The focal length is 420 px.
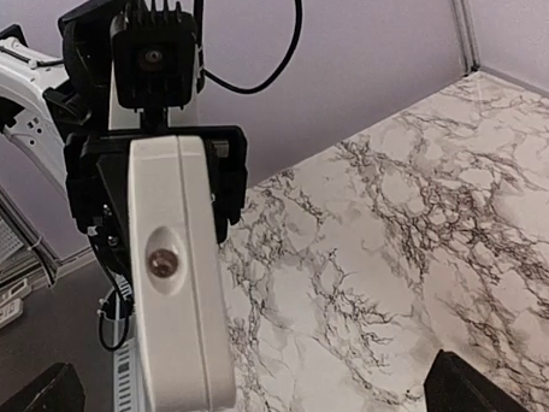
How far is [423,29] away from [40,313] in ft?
3.148

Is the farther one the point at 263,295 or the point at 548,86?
the point at 548,86

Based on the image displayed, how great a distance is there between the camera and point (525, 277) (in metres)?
0.407

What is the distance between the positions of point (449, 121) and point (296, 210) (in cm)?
31.8

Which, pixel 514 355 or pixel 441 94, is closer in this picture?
pixel 514 355

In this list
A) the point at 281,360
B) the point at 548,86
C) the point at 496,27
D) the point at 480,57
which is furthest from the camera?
the point at 480,57

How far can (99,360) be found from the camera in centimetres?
55.0

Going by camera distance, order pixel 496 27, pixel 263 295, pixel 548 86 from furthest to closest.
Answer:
pixel 496 27 → pixel 548 86 → pixel 263 295

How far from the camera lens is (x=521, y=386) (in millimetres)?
322

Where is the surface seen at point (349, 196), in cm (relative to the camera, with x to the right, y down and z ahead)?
(11.6, -1.3, 63.5)

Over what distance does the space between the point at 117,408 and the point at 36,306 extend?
37.0 centimetres

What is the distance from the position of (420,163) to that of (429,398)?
0.578 meters

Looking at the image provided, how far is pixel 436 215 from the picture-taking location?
537mm

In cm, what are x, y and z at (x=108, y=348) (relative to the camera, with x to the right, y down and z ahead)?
(-24.2, 21.6, 56.0)

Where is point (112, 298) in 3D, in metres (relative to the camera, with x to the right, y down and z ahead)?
(-0.271, 0.159, 0.654)

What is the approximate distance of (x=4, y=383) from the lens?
56.7 cm

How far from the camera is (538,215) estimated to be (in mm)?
459

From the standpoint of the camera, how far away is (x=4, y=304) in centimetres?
72.7

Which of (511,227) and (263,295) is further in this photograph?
(263,295)

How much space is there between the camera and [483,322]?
0.392m

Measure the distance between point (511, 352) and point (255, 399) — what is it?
273 millimetres

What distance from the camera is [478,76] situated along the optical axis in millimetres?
761

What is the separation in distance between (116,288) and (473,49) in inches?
34.42
